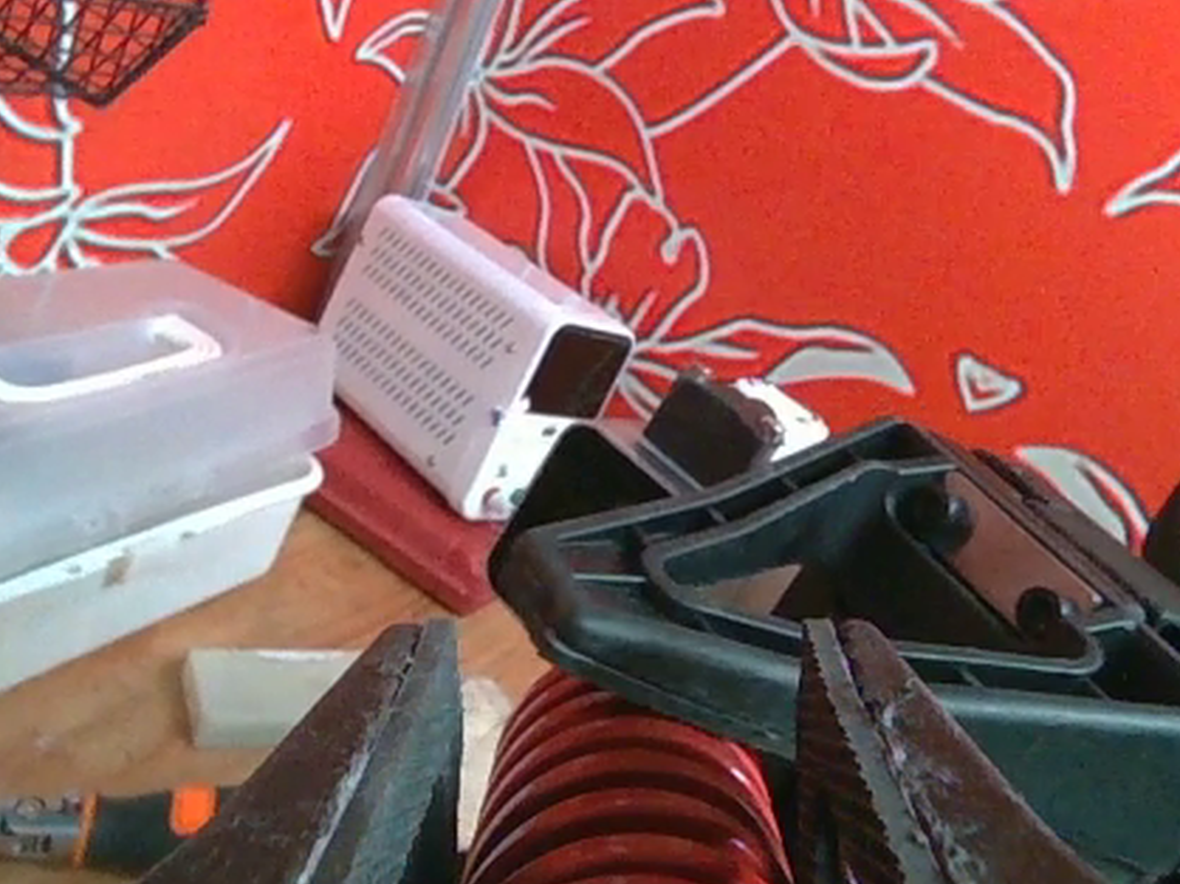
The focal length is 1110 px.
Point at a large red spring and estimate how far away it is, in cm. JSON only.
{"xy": [625, 823], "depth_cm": 8.1}
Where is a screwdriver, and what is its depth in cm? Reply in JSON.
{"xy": [91, 831], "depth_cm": 41.7}
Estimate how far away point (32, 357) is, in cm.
48.7
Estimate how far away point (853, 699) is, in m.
0.075
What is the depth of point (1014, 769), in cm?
11.3
